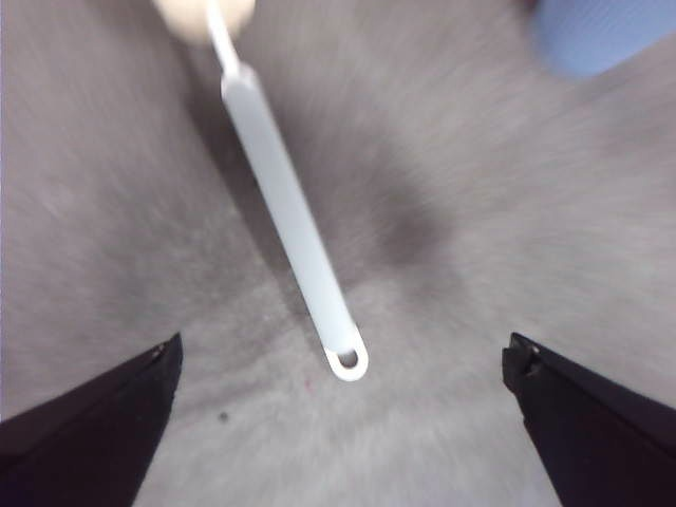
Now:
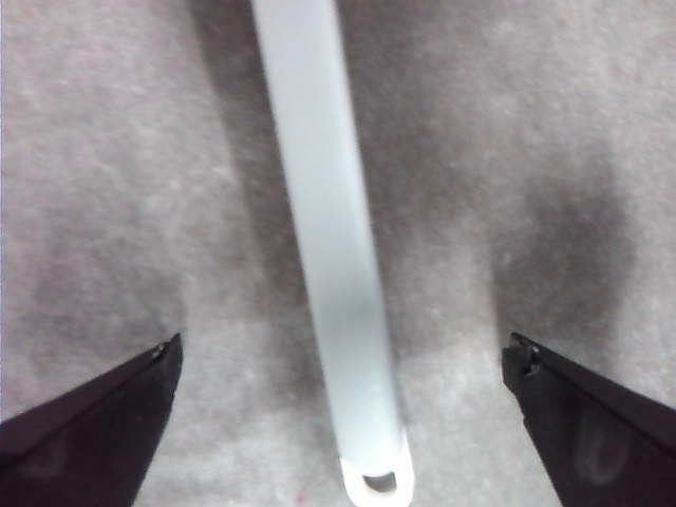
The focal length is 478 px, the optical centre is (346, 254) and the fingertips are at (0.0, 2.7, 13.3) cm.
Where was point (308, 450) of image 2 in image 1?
[307, 353]
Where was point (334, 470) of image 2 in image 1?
[323, 363]
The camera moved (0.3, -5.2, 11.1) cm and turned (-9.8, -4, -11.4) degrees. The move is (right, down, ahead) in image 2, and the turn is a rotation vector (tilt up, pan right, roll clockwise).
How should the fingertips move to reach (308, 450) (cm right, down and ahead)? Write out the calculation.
Match in image 1: (307, 353)
Lens distortion: small
Without the rotation = (307, 353) rotated by (9.8, 4, 11.4) degrees = (330, 264)
Shift in y = 264 − 450 = -186 px
Pixels from centre = 264 − 254 = 10 px
Depth = (focal length × move down − pixels from centre × move ahead) / shift = (478 × (-5.2) − 10 × 11.1) / (-186) = (-2485.6 − 111) / (-186) = -2596.6 / (-186) = 14.0 cm
Right of the camera = (x − centre x) × depth / focal length = (308 − 346) × 14.0 / 478 = -1.1 cm
Down from the camera = (y − centre y) × depth / focal length = (450 − 254) × 14.0 / 478 = 5.7 cm
From the fingertips = (right, down, depth) − fingertips = (-1.1, 5.7, 14.0) − (0.0, 2.7, 13.3) = (-1.1, 3.0, 0.7) cm
Between the fingers? no
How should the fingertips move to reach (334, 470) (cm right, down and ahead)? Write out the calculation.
Match in image 1: (323, 363)
Lens distortion: small
Without the rotation = (323, 363) rotated by (9.8, 4, 11.4) degrees = (344, 277)
Shift in y = 277 − 470 = -193 px
Pixels from centre = 277 − 254 = 23 px
Depth = (focal length × move down − pixels from centre × move ahead) / shift = (478 × (-5.2) − 23 × 11.1) / (-193) = (-2485.6 − 255.3) / (-193) = -2740.9 / (-193) = 14.2 cm
Right of the camera = (x − centre x) × depth / focal length = (334 − 346) × 14.2 / 478 = -0.4 cm
Down from the camera = (y − centre y) × depth / focal length = (470 − 254) × 14.2 / 478 = 6.4 cm
From the fingertips = (right, down, depth) − fingertips = (-0.4, 6.4, 14.2) − (0.0, 2.7, 13.3) = (-0.4, 3.7, 0.9) cm
Between the fingers? no
